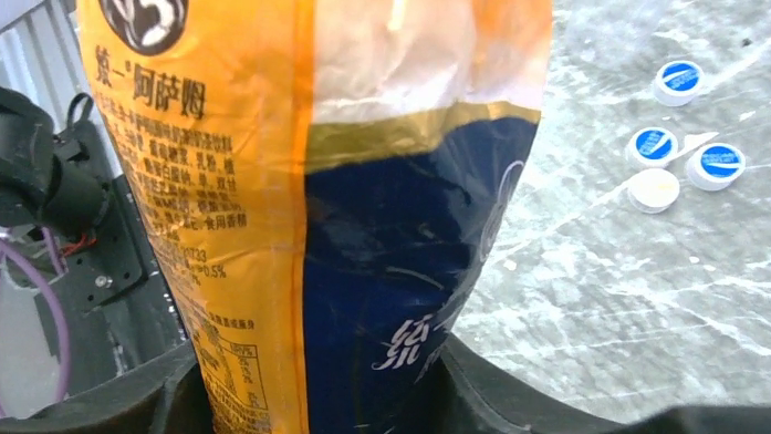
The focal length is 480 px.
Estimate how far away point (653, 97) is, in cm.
36.6
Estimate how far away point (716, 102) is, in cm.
35.4
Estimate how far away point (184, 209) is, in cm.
6.3
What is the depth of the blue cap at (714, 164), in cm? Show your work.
Actual size ≈ 3.1 cm
Edges: (700, 149), (731, 183)
Size in pixels = √((731 - 700)² + (183 - 149)²) = 46 px
Distance = focal length · actual size / size in pixels = 480 · 3.1 / 46 = 32.3 cm
